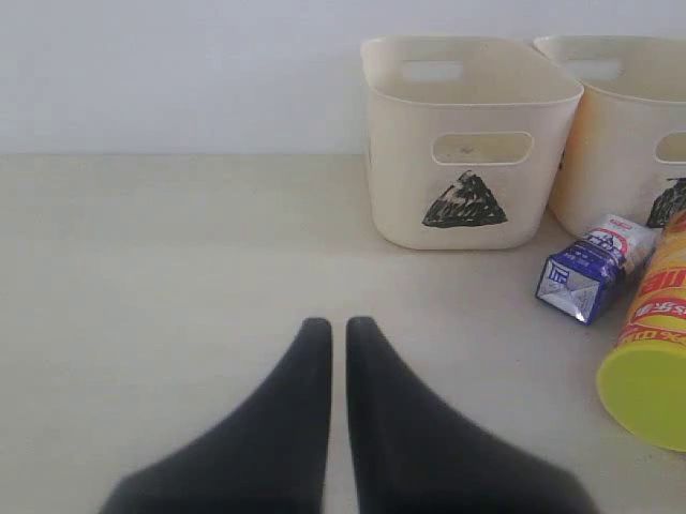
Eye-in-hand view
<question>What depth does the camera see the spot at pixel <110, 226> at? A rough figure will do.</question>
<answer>The spot at pixel <110, 226> sits about 53 centimetres away.</answer>
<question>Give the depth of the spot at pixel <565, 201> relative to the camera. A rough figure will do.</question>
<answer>The spot at pixel <565, 201> sits about 51 centimetres away.</answer>
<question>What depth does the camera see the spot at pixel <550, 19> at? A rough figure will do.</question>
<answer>The camera is 62 centimetres from the spot at pixel <550, 19>.</answer>
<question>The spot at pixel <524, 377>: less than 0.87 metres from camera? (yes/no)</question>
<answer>yes</answer>
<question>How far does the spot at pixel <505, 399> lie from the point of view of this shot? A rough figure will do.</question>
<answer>Its depth is about 35 centimetres.</answer>
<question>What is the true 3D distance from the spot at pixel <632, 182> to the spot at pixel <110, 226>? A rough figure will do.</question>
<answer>approx 48 centimetres</answer>
